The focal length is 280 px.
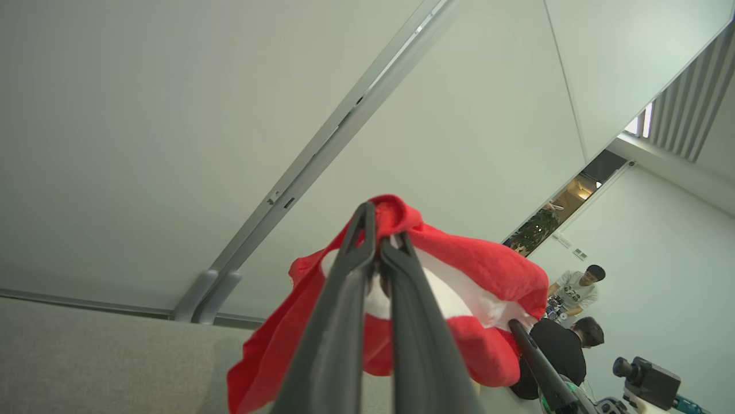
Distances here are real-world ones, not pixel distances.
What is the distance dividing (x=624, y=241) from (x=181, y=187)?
2747mm

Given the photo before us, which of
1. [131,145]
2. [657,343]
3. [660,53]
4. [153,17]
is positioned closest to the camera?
[153,17]

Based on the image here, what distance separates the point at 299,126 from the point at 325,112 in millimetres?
51

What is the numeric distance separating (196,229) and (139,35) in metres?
0.35

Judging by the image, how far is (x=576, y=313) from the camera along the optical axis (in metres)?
2.02

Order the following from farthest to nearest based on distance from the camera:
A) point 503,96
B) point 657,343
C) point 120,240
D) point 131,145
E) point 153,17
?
point 657,343
point 503,96
point 120,240
point 131,145
point 153,17

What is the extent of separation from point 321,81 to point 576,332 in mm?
1789

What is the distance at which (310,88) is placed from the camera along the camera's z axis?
46.2 cm

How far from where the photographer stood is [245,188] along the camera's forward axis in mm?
528

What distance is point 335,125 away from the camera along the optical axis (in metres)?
0.51

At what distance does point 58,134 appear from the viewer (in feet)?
1.12

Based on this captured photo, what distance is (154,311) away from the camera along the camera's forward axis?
23.98 inches

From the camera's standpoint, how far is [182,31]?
1.107ft

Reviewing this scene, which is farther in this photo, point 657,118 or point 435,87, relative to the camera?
point 657,118

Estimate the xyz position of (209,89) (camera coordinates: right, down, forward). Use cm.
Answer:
(-22.9, -16.2, 40.0)

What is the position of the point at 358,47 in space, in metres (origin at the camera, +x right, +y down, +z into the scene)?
(-0.013, -0.248, 0.447)

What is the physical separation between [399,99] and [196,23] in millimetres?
332

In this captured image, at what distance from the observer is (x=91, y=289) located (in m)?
0.52

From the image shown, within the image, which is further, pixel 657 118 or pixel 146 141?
pixel 657 118

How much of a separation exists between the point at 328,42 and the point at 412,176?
33.3 centimetres

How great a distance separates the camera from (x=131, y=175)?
42.4 centimetres

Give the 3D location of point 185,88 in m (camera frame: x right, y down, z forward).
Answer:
(-0.255, -0.157, 0.383)

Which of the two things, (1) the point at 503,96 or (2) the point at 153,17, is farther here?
(1) the point at 503,96
